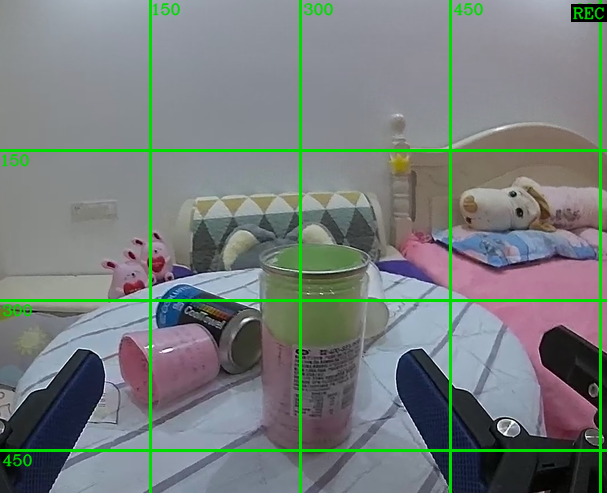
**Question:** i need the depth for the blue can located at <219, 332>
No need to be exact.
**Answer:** approx. 0.3 m

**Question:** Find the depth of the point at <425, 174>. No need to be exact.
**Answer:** approx. 1.4 m

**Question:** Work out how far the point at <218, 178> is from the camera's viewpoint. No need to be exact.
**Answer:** approx. 1.4 m

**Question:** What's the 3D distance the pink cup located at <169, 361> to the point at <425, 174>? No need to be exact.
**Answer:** approx. 1.3 m

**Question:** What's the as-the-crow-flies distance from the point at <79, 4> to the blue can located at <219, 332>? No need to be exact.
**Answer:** approx. 1.7 m

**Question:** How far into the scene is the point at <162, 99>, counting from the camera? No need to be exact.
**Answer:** approx. 1.3 m

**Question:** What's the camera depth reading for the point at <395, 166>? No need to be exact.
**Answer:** approx. 1.3 m

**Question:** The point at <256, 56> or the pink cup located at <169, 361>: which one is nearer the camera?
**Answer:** the pink cup located at <169, 361>

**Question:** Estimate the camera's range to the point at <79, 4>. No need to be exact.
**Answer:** approx. 1.1 m

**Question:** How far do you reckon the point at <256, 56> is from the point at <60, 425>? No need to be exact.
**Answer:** approx. 1.4 m

